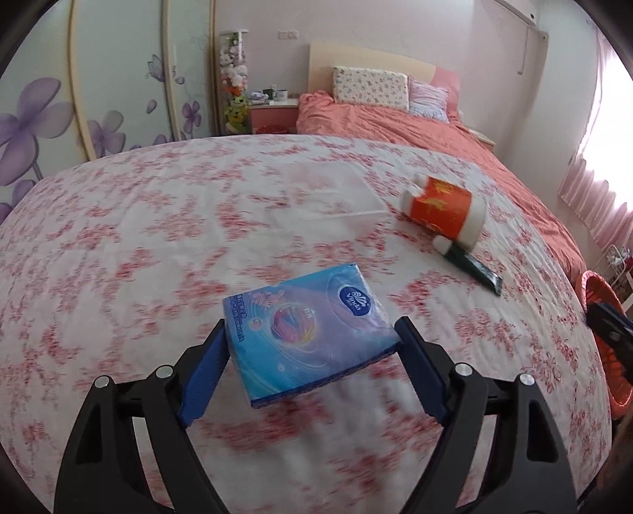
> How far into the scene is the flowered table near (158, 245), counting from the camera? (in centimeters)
18.6
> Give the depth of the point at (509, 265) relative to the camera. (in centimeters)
20.2
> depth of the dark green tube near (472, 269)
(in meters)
0.184
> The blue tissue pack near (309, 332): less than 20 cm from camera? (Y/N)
Y
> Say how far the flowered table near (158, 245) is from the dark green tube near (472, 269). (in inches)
11.1
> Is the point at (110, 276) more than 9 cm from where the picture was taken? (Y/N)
Y
